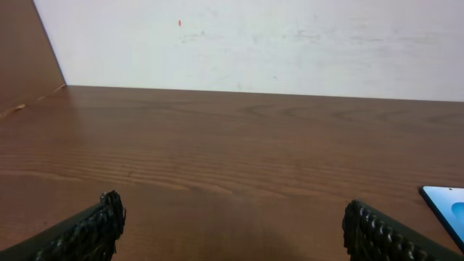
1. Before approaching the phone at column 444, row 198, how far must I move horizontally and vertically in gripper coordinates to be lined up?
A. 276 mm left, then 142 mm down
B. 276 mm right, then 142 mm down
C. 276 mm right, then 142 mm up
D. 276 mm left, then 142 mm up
B.
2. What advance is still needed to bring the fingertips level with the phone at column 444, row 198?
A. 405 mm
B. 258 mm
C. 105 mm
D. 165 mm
D.
